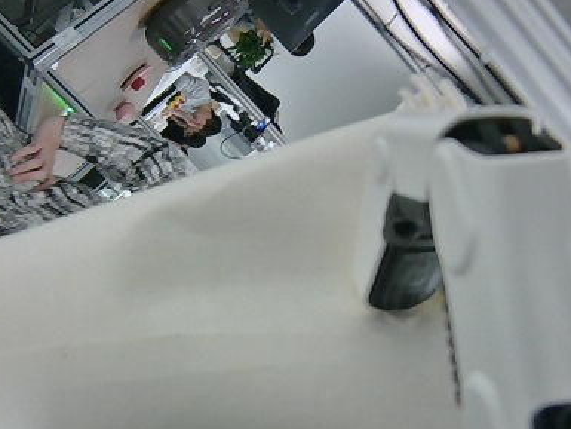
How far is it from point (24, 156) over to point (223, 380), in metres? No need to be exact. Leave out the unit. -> 1.16
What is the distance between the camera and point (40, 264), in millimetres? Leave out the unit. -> 193
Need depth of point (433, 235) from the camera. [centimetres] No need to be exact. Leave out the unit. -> 11
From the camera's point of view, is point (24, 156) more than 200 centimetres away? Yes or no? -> no
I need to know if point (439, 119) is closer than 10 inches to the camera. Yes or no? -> yes
